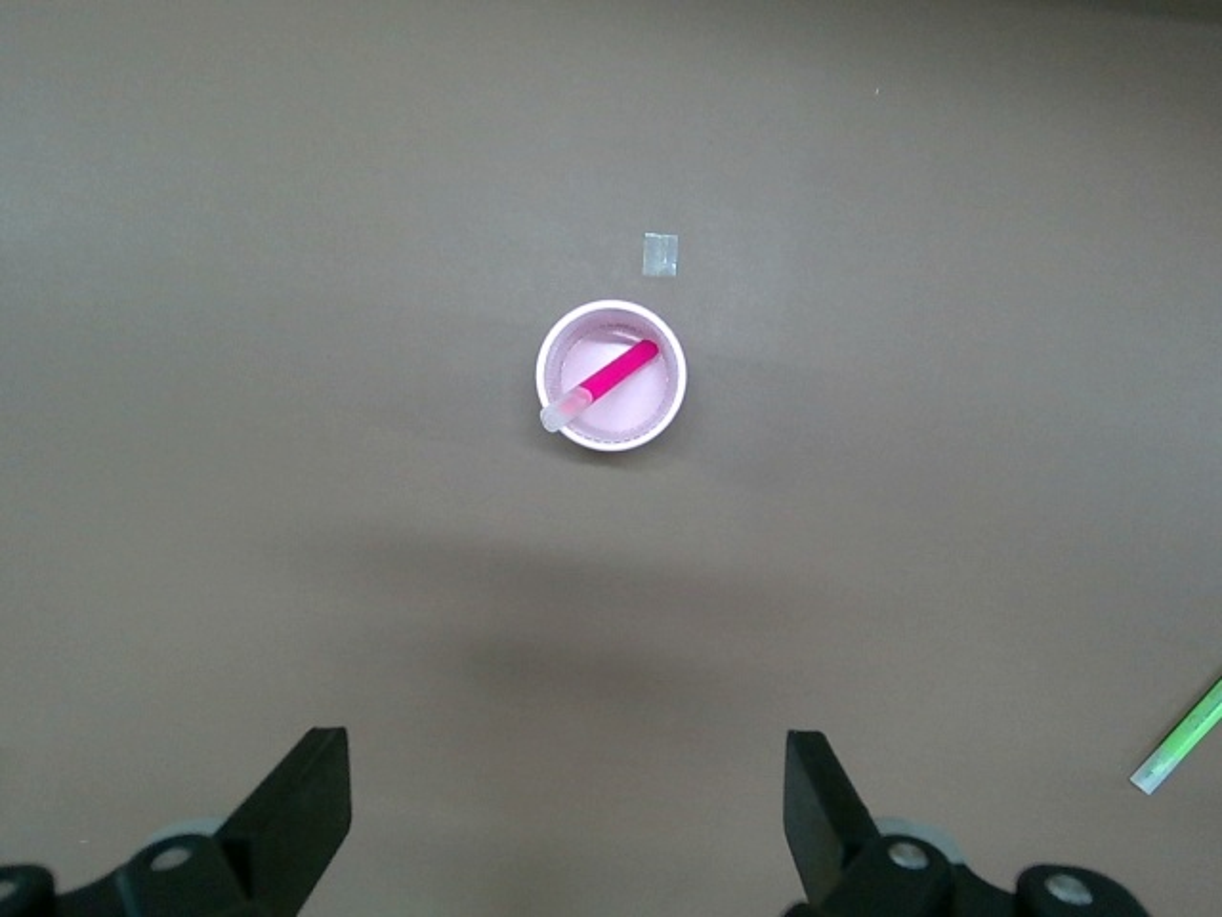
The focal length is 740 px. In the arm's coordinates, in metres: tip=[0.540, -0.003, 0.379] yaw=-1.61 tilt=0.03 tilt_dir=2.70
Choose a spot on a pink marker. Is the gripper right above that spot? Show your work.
Pink marker: pixel (562, 411)
Going straight down, the gripper lands at: (609, 492)
Gap right in the picture ~ -0.023 m
Gap up in the picture ~ 0.063 m
Picture right, in the arm's axes = (cos(yaw), sin(yaw)) = (cos(-1.61), sin(-1.61)) = (-0.039, -0.999)
Picture up, in the arm's axes = (-sin(yaw), cos(yaw)) = (0.999, -0.039)
Move = gap right * picture right + gap up * picture up = -0.023 * (-0.039, -0.999) + 0.063 * (0.999, -0.039) = (0.064, 0.021) m
Target = tip + move = (0.540, -0.003) + (0.064, 0.021) = (0.604, 0.018) m
Length of the move = sqrt(0.064**2 + 0.021**2) = 0.067 m
Lined up (within 0.02 m)? 0.067 >= 0.02, so no
